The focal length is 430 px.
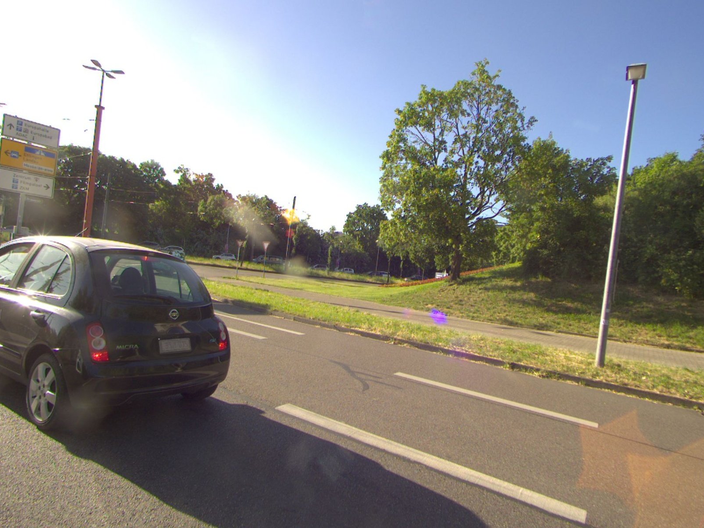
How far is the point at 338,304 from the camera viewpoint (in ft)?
64.6

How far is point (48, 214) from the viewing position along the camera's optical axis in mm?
65112

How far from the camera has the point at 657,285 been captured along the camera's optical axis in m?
17.9

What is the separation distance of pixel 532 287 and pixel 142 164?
236 ft

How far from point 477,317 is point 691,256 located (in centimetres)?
831

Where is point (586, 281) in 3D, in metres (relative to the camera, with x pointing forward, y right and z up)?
(19.95, 10.71, -0.79)

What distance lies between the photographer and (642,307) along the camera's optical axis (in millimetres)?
16816

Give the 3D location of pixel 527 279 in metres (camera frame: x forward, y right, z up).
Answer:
(21.82, 8.76, -0.76)

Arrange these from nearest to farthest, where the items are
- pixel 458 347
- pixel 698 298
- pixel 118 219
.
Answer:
pixel 458 347 → pixel 698 298 → pixel 118 219

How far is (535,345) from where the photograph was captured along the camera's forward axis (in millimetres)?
11672

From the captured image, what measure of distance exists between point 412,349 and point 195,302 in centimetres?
677

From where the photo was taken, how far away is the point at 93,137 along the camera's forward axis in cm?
2917

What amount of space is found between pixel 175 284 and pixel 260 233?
71.7 m

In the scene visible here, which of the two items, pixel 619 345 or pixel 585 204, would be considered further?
pixel 585 204

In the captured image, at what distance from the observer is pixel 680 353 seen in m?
12.9

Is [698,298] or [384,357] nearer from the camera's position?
[384,357]

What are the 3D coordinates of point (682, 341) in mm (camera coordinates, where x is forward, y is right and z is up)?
(13868, 10495, -2384)

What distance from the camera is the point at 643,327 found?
15356 mm

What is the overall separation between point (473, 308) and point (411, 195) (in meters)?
5.71

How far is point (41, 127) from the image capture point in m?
20.3

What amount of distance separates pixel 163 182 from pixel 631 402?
256ft

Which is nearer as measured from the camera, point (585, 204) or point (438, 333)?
point (438, 333)

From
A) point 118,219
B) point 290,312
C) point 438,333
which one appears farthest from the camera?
point 118,219
